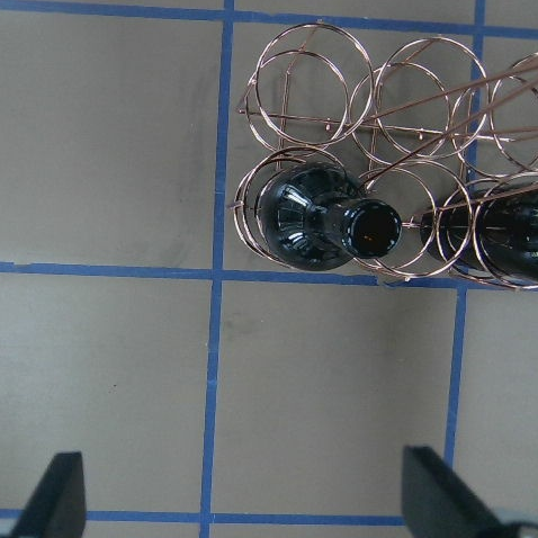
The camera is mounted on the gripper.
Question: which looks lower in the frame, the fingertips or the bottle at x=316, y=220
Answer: The fingertips.

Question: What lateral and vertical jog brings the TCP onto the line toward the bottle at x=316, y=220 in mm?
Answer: Right 56 mm, up 69 mm.

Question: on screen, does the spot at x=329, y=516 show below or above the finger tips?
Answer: Below.

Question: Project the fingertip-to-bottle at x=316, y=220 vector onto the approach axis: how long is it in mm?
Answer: 155 mm.

